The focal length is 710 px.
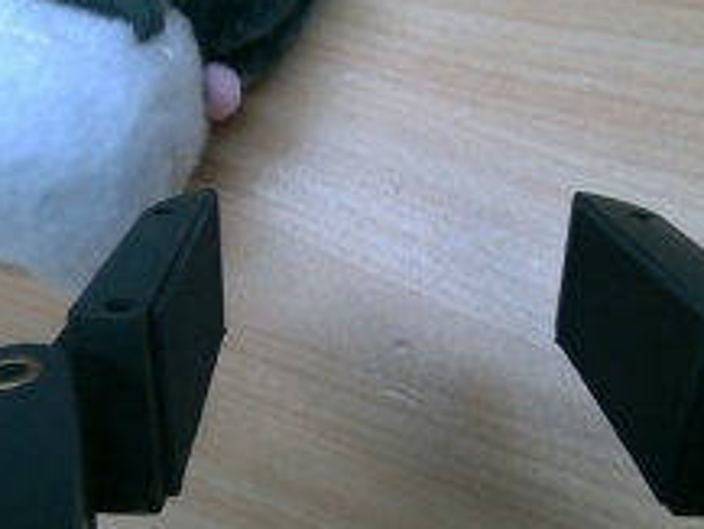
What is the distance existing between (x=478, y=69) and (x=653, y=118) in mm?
38

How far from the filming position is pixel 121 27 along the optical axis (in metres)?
0.099

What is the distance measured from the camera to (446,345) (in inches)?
5.10

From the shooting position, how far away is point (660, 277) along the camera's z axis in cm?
7.8

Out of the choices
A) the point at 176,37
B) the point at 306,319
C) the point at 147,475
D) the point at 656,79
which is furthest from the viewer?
the point at 656,79

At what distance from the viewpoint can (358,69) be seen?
15.2 cm

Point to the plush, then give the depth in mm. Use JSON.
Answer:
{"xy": [89, 40], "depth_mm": 95}

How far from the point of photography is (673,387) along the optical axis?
7.6 centimetres

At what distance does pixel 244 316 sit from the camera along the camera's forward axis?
0.430 feet

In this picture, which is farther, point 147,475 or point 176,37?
point 176,37

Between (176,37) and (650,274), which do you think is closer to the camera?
(650,274)

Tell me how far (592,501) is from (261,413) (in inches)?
2.26

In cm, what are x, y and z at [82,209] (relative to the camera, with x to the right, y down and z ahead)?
(-3.8, -0.8, 9.8)

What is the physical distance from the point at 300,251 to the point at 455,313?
0.104ft

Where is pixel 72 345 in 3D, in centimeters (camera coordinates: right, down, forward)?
(-2.7, 0.8, 6.8)

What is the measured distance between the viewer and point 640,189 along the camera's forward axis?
142 mm

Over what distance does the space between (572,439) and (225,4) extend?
9.6 centimetres

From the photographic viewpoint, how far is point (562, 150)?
14.5cm
